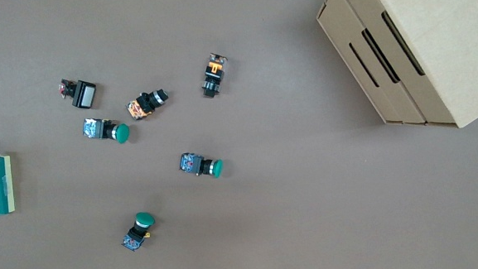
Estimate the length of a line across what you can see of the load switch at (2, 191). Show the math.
True size ≈ 12.2 cm
Edge pixels: (2, 156), (2, 214)
Apparent size = 214 - 156 = 58 px
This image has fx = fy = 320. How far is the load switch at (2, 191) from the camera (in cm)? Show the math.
Depth = focal length * true size / apparent size = 320 * 12.2 / 58 = 67.3 cm
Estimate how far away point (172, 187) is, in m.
0.671
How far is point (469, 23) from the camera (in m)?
0.362
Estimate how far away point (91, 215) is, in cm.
68.7
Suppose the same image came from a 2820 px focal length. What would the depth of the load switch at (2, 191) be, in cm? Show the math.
Depth = focal length * true size / apparent size = 2820 * 12.2 / 58 = 593.2 cm
